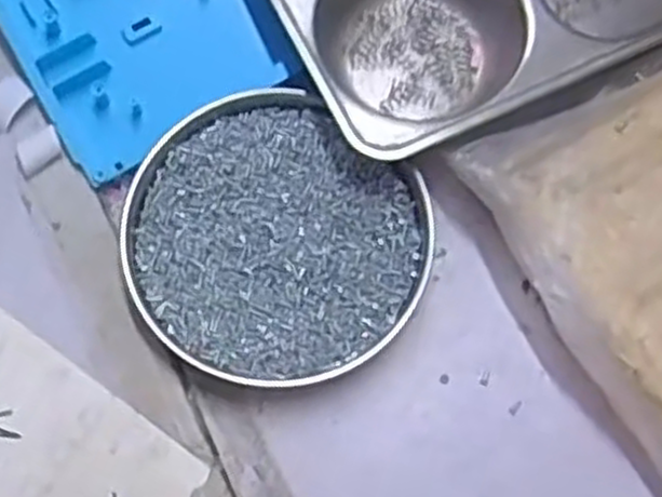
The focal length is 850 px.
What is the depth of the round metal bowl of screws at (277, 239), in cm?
39.1
